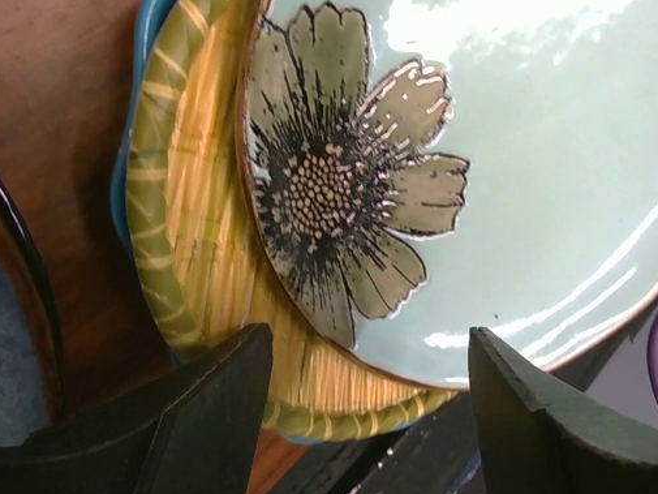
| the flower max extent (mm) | 97 |
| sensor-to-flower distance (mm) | 154 |
